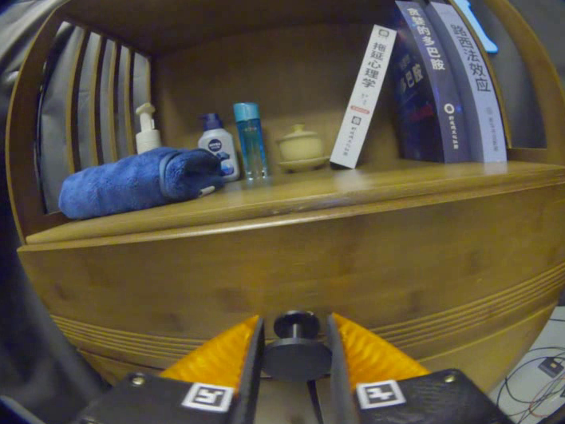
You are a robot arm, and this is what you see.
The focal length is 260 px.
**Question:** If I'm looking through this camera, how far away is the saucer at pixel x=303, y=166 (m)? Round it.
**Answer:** About 0.37 m.

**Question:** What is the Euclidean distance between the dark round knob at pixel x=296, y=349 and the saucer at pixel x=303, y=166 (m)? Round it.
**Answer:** About 0.31 m.

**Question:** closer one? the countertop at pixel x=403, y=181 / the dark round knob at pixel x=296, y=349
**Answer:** The dark round knob.

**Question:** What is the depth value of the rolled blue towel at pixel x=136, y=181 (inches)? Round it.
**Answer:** About 8 in.

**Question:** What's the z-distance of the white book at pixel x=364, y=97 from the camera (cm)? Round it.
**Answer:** About 29 cm.

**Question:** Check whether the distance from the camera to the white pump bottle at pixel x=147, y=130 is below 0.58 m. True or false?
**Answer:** True.

